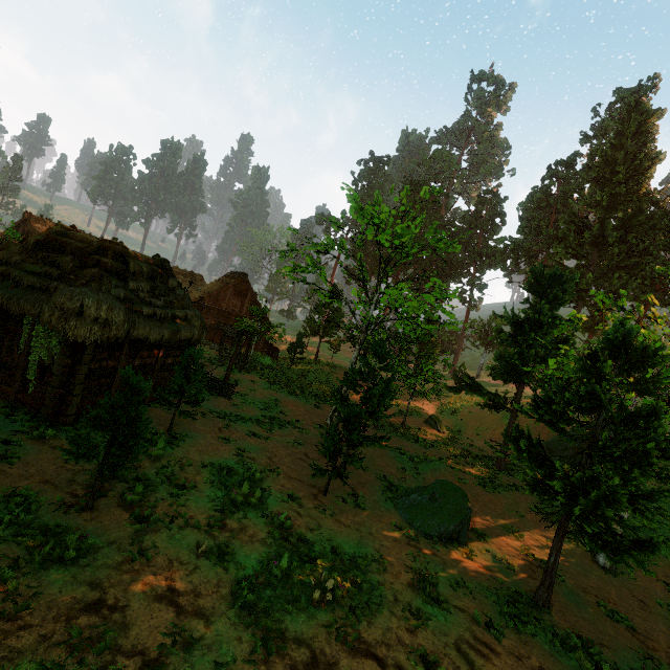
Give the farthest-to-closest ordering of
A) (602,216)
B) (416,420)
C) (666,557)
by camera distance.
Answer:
(602,216), (416,420), (666,557)

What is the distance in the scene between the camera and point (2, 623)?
5516mm

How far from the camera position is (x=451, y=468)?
17672mm

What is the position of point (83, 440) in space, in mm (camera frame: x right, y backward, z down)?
(-5898, -7848, 2465)

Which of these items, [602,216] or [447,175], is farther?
[447,175]

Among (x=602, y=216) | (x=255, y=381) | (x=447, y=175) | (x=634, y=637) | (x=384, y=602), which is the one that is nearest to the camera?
(x=384, y=602)

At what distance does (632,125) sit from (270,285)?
200 ft

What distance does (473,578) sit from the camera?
10531 mm

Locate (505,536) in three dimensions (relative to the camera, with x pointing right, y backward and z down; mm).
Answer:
(6931, -13648, 8210)

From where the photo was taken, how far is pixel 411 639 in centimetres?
761

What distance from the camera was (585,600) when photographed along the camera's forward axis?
10992mm

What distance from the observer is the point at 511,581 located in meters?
10.9

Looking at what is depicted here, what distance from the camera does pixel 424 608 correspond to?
28.3 ft

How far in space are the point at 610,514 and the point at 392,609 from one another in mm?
5894

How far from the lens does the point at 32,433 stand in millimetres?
10422

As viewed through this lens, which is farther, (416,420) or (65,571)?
(416,420)

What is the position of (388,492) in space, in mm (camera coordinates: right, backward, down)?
(2345, -14570, 6853)

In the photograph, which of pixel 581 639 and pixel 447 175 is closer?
pixel 581 639

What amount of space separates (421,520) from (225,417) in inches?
418

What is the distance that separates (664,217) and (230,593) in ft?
156

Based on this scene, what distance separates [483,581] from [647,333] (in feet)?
30.3

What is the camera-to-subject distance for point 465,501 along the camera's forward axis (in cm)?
1325

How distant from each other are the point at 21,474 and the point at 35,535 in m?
2.42
